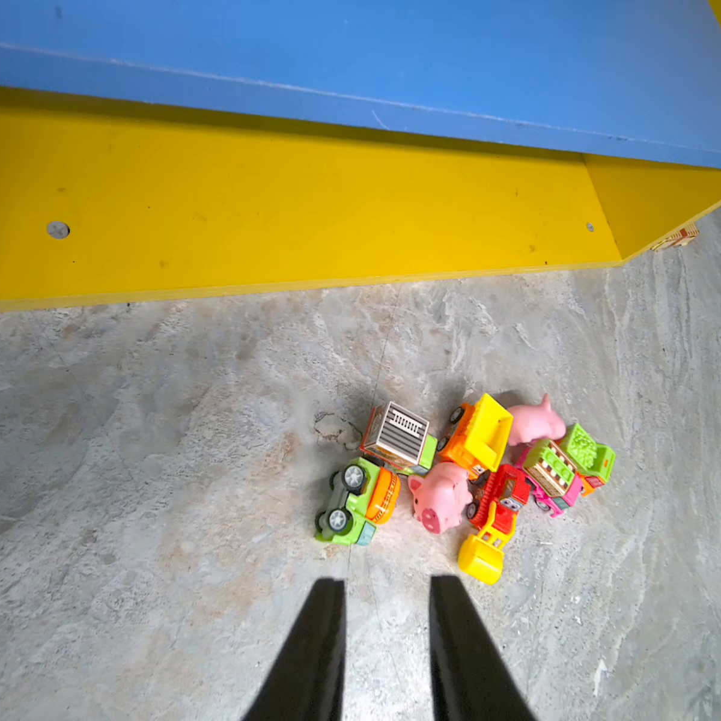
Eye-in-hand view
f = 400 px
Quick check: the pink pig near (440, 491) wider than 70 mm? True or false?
False.
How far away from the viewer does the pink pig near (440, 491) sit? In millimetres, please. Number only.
235
